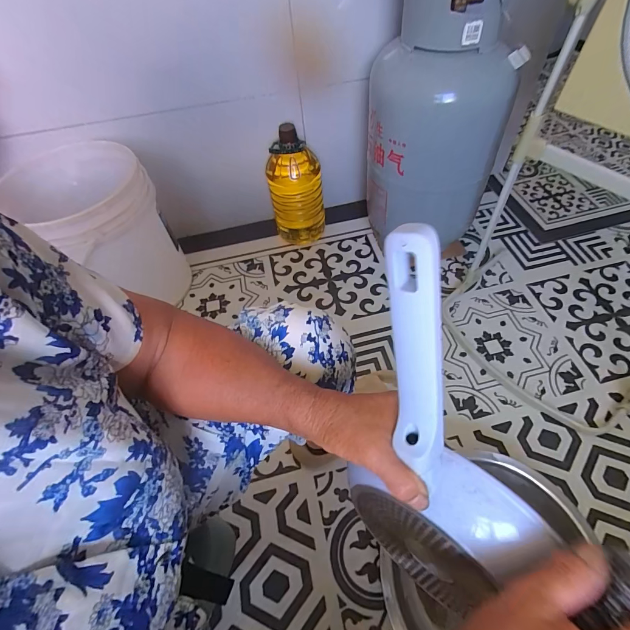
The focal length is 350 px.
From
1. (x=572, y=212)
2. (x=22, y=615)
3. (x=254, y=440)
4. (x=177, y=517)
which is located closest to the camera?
(x=22, y=615)

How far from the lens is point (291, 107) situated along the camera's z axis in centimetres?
88.7

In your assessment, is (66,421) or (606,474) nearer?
(66,421)

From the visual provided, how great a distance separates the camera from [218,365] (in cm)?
32.6

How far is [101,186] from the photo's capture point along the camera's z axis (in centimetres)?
90.4

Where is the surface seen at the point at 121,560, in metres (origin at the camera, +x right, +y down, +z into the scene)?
(-0.128, 0.163, 0.248)

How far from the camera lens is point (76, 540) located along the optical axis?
240 mm

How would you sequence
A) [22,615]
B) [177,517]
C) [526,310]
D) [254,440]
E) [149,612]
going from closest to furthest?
[22,615], [149,612], [177,517], [254,440], [526,310]

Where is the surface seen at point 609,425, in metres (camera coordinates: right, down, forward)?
(0.626, 0.232, 0.717)

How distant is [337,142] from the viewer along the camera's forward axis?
1017mm

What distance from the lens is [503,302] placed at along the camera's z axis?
91.7 centimetres

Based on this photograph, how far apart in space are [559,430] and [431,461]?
656mm

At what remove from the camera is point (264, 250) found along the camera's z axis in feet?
3.651

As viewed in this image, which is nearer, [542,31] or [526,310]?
[542,31]

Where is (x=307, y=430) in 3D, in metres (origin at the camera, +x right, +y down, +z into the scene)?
(-0.005, 0.097, 0.304)

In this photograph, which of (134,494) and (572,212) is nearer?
(134,494)

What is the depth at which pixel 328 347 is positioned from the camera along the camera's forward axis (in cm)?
37.7

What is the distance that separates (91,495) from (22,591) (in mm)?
50

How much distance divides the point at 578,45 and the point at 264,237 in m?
0.870

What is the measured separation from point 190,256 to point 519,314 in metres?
0.979

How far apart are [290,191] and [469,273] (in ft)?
1.865

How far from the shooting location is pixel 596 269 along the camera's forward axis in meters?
0.932

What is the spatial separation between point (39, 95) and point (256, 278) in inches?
28.27
